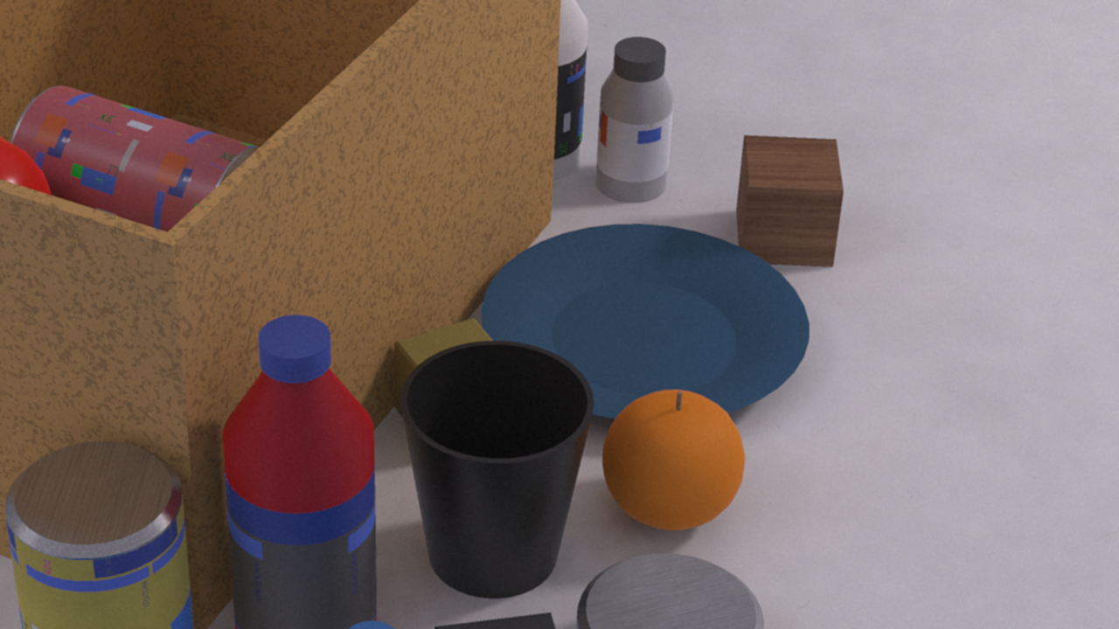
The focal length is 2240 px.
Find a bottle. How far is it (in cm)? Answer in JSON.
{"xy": [635, 123], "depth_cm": 129.9}
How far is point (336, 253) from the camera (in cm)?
105.1
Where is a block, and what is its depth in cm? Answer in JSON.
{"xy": [789, 199], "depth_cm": 126.0}
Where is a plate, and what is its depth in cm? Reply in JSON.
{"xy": [652, 314], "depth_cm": 123.9}
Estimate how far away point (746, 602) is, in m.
1.016
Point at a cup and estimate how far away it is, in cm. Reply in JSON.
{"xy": [495, 501], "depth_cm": 101.1}
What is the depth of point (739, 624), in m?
1.005
